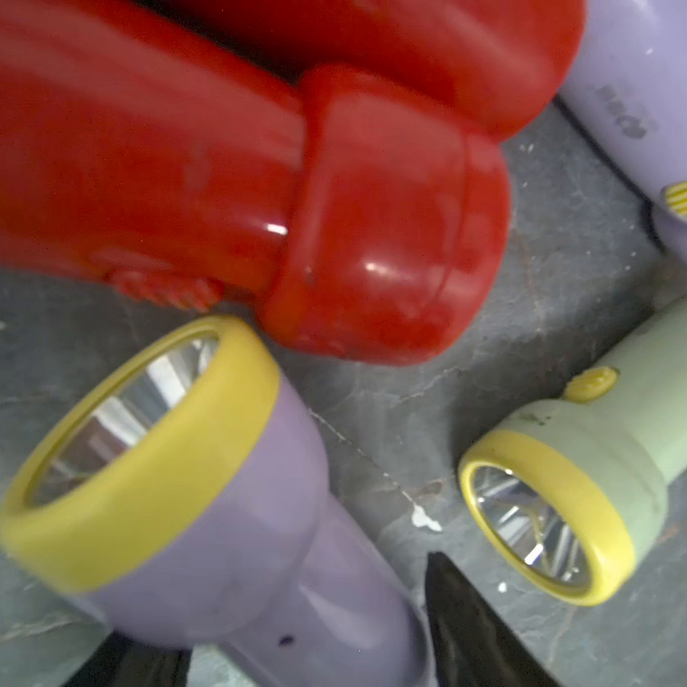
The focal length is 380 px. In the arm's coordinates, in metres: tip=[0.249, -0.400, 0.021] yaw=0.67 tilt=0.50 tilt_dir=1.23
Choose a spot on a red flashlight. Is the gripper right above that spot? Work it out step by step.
Red flashlight: pixel (184, 178)
Spot straight below the gripper: (313, 565)
Gap right in the image ≈ -0.028 m
Gap up in the image ≈ 0.078 m
Image right, in the arm's axes = (cos(yaw), sin(yaw)) = (cos(0.67), sin(0.67)) = (0.784, 0.621)
Image up, in the arm's axes = (-sin(yaw), cos(yaw)) = (-0.621, 0.784)
Move = gap right * image right + gap up * image up = -0.028 * (0.784, 0.621) + 0.078 * (-0.621, 0.784) = (-0.070, 0.044) m
New position = tip + move = (0.249, -0.400) + (-0.070, 0.044) = (0.179, -0.356) m
Length of the move = sqrt((-0.070)^2 + 0.044^2) = 0.083 m
Lined up (within 0.02 m)? 0.083 >= 0.02, so no
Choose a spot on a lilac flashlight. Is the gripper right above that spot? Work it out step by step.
Lilac flashlight: pixel (184, 476)
Spot straight below the gripper: (313, 565)
Gap right in the image ≈ -0.031 m
Gap up in the image ≈ 0.045 m
Image right, in the arm's axes = (cos(yaw), sin(yaw)) = (cos(0.67), sin(0.67)) = (0.784, 0.621)
Image up, in the arm's axes = (-sin(yaw), cos(yaw)) = (-0.621, 0.784)
Move = gap right * image right + gap up * image up = -0.031 * (0.784, 0.621) + 0.045 * (-0.621, 0.784) = (-0.052, 0.016) m
New position = tip + move = (0.249, -0.400) + (-0.052, 0.016) = (0.197, -0.384) m
Length of the move = sqrt((-0.052)^2 + 0.016^2) = 0.054 m
Lined up (within 0.02 m)? 0.054 >= 0.02, so no
